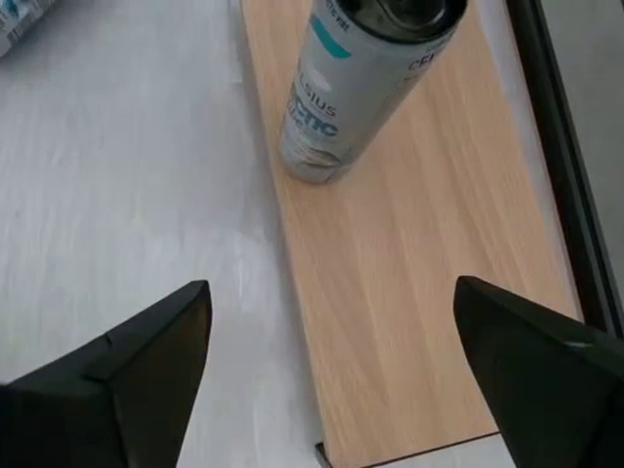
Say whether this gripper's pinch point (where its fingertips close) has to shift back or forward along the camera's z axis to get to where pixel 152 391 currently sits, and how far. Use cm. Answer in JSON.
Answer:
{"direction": "back", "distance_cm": 3.9}

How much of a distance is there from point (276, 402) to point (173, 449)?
24.2cm

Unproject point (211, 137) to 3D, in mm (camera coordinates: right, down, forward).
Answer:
(-83, -79, 346)

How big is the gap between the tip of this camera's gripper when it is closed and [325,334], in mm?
179

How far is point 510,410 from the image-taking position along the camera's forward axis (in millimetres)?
88

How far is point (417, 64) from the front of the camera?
16.7 centimetres

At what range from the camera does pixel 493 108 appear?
346 mm

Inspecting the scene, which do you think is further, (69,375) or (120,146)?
(120,146)

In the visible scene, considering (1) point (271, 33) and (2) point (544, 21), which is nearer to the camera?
(1) point (271, 33)

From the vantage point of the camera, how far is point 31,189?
1.026ft

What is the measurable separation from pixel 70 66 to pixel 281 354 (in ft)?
0.944

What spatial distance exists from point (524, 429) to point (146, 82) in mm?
358

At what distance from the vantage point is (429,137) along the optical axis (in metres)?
0.331

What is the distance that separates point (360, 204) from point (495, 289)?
0.208 metres

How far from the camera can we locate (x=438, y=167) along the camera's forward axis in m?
0.326

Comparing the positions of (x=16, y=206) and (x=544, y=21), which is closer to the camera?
(x=16, y=206)

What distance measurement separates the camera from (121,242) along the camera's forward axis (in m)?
0.315

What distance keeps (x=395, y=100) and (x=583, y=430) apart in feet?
0.503

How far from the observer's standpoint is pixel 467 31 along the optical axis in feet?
1.183

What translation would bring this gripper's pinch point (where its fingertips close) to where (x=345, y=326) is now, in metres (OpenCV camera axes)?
(0.016, 0.043, 0.176)

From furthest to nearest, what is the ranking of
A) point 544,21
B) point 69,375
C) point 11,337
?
point 544,21
point 11,337
point 69,375

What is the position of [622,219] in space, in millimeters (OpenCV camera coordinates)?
(979, -47, 1375)

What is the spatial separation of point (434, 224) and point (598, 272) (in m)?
0.165

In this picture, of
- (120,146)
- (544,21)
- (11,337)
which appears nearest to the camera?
(11,337)

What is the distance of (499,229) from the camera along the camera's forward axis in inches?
12.67

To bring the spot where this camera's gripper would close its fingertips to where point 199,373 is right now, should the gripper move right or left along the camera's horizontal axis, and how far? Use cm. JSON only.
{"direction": "left", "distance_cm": 3.2}

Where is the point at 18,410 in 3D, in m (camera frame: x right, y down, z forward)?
(-0.028, 0.017, 0.039)
